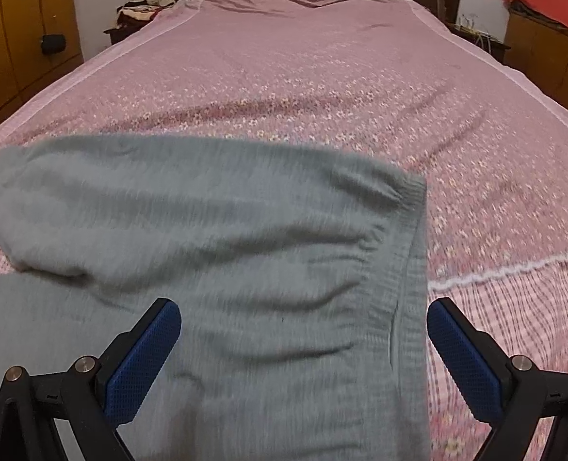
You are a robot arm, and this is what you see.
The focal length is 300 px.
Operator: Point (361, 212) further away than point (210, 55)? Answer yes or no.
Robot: no
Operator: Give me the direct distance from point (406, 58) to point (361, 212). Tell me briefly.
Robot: Roughly 53.3 centimeters.
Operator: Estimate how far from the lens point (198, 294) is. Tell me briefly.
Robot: Estimated at 17.3 centimeters.
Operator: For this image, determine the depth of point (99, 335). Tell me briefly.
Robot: That's 15.9 centimeters.
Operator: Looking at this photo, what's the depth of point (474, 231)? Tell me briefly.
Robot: Estimated at 20.7 centimeters.
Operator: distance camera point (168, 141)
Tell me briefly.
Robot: Approximately 26.7 centimeters.
